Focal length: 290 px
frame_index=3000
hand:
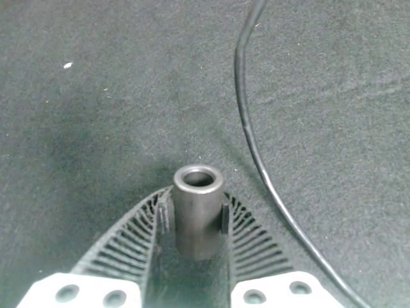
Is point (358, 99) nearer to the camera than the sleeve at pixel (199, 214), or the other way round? sleeve at pixel (199, 214)
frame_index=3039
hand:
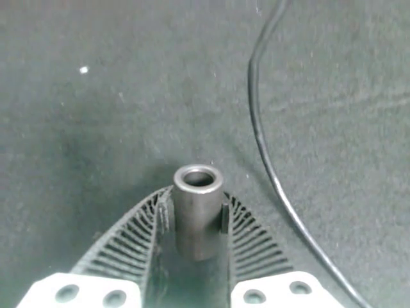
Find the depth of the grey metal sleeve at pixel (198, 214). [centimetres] 11.2
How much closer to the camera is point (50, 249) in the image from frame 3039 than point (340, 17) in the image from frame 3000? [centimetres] 2.5
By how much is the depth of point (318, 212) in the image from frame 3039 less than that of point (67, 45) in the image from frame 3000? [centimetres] 4.8
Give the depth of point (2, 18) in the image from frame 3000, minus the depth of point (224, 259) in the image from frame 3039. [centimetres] 6.9
